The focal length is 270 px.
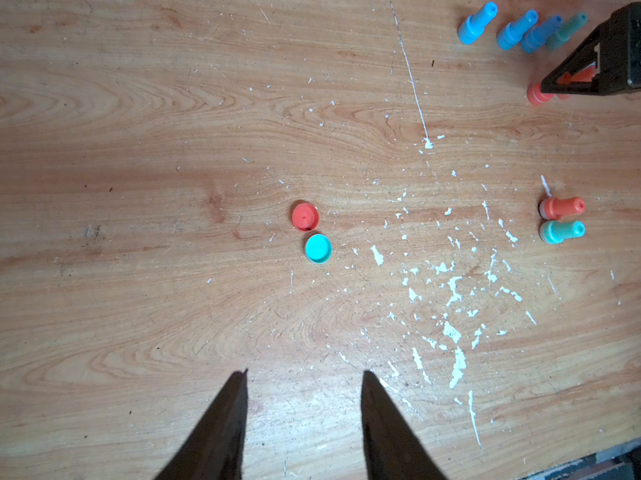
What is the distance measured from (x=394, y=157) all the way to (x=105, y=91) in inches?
11.34

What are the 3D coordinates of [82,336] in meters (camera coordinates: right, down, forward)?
(-0.189, 0.072, 0.201)

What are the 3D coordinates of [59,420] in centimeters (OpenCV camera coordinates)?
(-19.7, 12.8, 19.2)

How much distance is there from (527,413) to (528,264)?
0.15 m

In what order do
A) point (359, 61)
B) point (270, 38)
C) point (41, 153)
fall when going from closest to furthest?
1. point (41, 153)
2. point (270, 38)
3. point (359, 61)

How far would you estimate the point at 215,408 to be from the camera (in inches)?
2.95

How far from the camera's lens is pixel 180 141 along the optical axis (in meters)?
0.24

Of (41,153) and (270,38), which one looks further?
(270,38)

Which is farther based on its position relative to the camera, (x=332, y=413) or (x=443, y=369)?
(x=443, y=369)

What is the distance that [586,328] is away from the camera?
35.5 centimetres

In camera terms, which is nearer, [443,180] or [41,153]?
[41,153]

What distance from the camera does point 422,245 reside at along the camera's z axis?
0.30m

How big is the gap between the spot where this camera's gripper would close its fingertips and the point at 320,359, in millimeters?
169

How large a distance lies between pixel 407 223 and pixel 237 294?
0.19 meters

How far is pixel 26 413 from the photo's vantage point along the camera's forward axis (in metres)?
0.19

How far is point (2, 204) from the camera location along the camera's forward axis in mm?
193

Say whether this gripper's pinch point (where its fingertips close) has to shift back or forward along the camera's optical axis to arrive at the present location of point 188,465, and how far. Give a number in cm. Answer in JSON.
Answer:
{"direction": "back", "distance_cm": 3.8}

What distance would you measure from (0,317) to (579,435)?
1.877ft

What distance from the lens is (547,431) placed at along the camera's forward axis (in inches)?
12.60

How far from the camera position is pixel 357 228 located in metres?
0.28

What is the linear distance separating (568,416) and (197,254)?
0.44m

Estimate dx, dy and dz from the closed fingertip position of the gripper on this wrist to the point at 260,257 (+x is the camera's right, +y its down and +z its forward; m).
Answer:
(-0.049, -0.033, 0.153)

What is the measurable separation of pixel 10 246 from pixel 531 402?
0.52 m

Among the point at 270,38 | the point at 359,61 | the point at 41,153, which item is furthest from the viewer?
the point at 359,61

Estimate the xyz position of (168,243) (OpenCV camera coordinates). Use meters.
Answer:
(-0.133, 0.003, 0.227)

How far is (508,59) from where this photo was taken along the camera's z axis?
37.4cm

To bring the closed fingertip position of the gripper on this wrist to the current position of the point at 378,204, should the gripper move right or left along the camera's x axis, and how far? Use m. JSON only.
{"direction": "right", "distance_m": 0.068}
